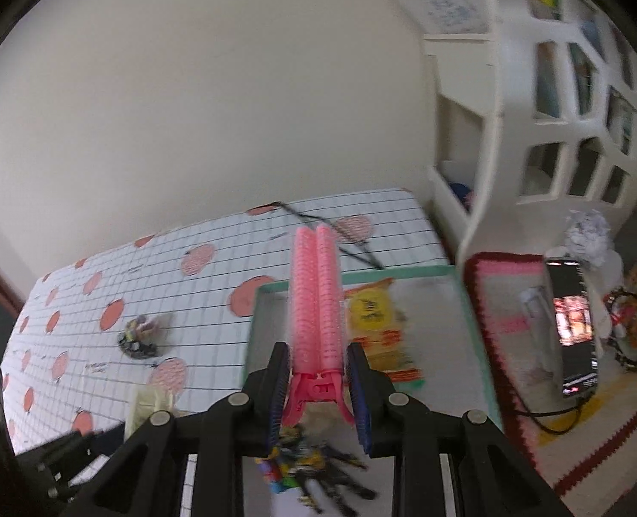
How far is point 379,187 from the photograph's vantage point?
0.526m

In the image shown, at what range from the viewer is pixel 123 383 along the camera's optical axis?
26.1cm

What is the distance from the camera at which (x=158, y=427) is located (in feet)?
0.184

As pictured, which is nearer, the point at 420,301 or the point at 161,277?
the point at 420,301

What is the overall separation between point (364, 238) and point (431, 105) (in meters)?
0.299

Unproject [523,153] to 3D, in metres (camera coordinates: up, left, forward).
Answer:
(0.107, -0.197, 0.182)

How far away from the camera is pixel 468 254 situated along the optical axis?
0.924 feet

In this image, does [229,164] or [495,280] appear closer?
[495,280]

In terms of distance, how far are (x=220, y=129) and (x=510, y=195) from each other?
1.529 feet

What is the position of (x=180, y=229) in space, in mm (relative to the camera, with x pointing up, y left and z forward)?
(65, 287, 492)

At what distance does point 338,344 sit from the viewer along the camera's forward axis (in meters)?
0.109

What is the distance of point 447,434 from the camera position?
60 mm

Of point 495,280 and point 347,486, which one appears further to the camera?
point 495,280

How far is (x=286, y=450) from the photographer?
0.162 meters

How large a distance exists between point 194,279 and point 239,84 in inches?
13.46

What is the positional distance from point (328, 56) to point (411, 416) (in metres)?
0.480

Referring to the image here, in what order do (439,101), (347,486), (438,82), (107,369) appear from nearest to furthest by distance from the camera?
(347,486)
(107,369)
(438,82)
(439,101)

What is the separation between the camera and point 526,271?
27.6 centimetres

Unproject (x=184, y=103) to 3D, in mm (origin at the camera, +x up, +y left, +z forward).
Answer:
(293, 243, 377)

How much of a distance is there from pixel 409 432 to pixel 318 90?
47.6cm

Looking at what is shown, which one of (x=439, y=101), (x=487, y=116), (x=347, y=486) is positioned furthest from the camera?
(x=439, y=101)

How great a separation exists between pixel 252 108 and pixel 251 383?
1.500 feet

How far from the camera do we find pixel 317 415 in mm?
186
